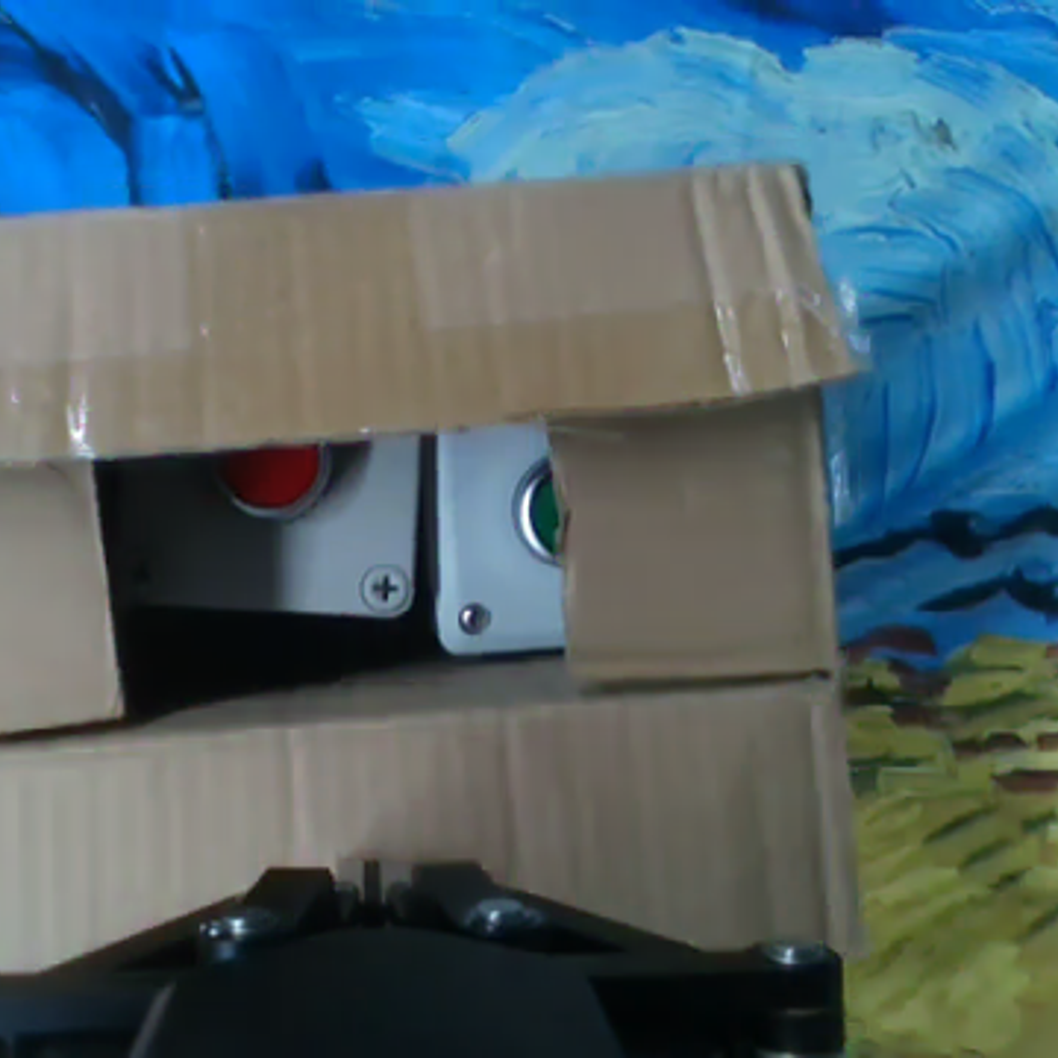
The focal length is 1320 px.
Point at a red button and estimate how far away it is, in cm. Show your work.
Position in the image: (274, 480)
Opposite edges: (224, 481), (324, 481)
Apparent size = 324 - 224 = 100 px
Actual size ≈ 2.4 cm
Distance from the camera = focal length × actual size / apparent size = 1320 × 2.4 / 100 = 31.7 cm
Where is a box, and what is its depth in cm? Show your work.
Position in the image: (24, 351)
Opposite edges: (290, 201), (348, 856)
Apparent size = √((348 - 290)² + (856 - 201)²) = 658 px
Actual size ≈ 13.3 cm
Distance from the camera = focal length × actual size / apparent size = 1320 × 13.3 / 658 = 26.7 cm
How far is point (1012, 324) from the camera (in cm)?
41.9
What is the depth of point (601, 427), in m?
0.271
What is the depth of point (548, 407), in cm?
25.6
